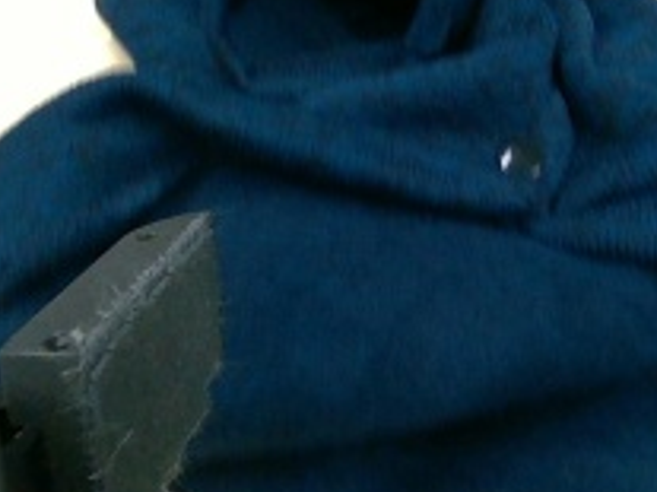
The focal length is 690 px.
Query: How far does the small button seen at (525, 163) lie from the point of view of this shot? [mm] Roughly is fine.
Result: 167
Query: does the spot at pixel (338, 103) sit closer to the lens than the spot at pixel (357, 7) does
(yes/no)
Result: yes
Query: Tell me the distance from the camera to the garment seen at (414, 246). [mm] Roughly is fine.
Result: 155
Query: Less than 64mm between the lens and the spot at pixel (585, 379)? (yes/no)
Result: no
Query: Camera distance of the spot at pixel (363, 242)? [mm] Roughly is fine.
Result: 155
